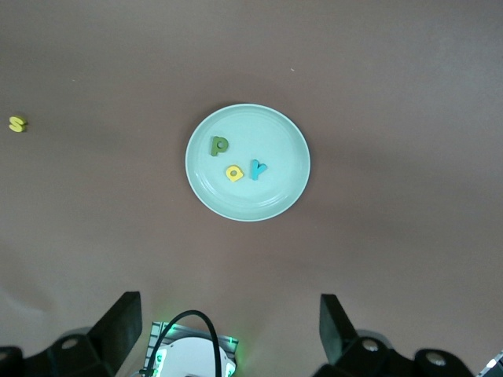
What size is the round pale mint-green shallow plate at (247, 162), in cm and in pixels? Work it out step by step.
Real size ~ 19.9 cm
Opposite edges: (185, 162), (310, 162)
Apparent size = 310 - 185 = 125 px
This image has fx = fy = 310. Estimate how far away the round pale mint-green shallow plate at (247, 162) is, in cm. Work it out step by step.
Depth = focal length * real size / apparent size = 310 * 19.9 / 125 = 49.4 cm
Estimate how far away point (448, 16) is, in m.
0.412
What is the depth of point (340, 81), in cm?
45.0
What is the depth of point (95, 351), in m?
0.109
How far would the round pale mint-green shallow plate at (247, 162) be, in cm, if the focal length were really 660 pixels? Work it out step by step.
Depth = focal length * real size / apparent size = 660 * 19.9 / 125 = 105.1 cm
